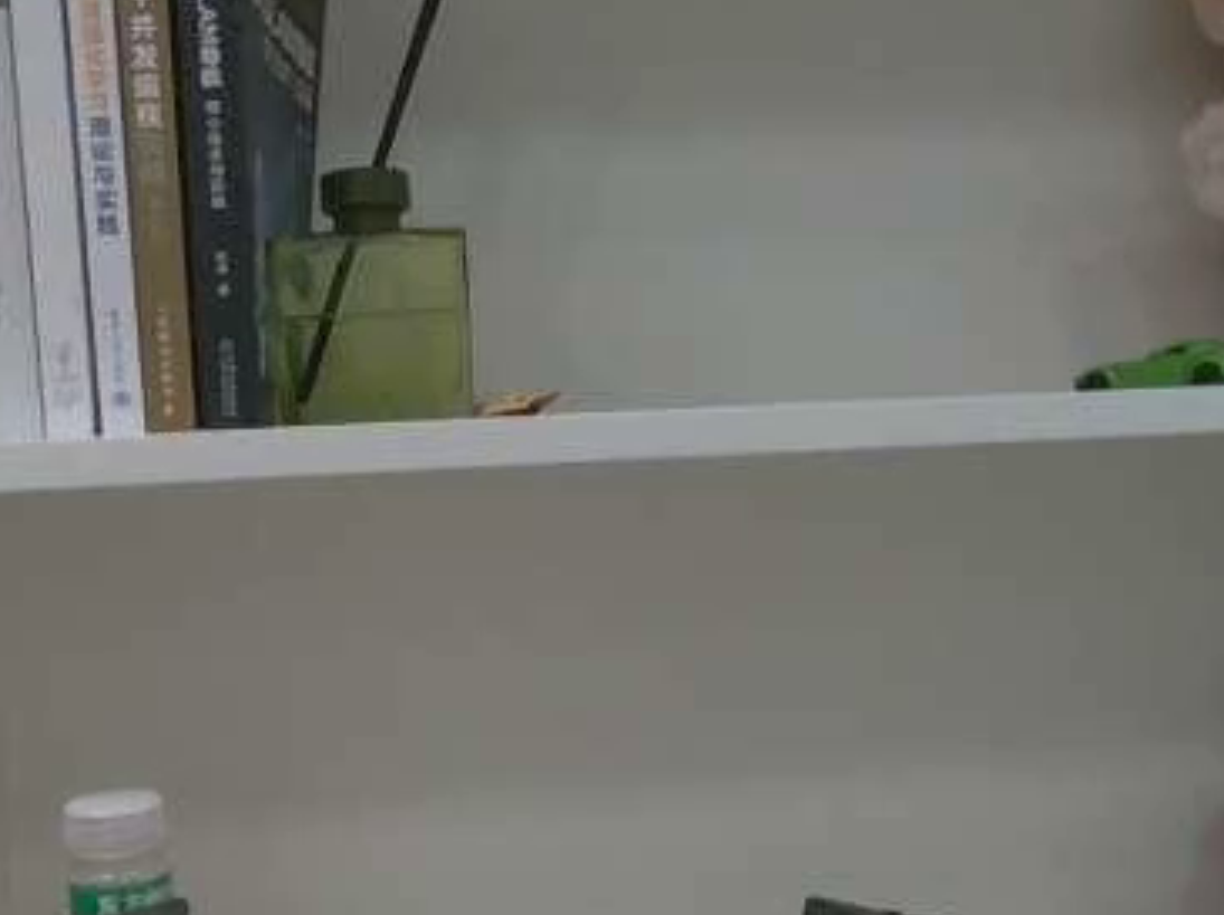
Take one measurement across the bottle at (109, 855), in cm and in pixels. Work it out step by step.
Actual size: about 3.9 cm
Edges: (68, 859), (168, 850)
Apparent size = sqrt((168 - 68)^2 + (859 - 850)^2) = 100 px
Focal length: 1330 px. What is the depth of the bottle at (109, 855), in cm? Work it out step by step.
Depth = focal length * actual size / apparent size = 1330 * 3.9 / 100 = 51.9 cm
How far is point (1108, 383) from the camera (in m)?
0.627
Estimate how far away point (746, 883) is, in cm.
77.8
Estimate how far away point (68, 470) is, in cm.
50.2
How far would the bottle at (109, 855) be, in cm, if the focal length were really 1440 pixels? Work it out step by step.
Depth = focal length * actual size / apparent size = 1440 * 3.9 / 100 = 56.2 cm
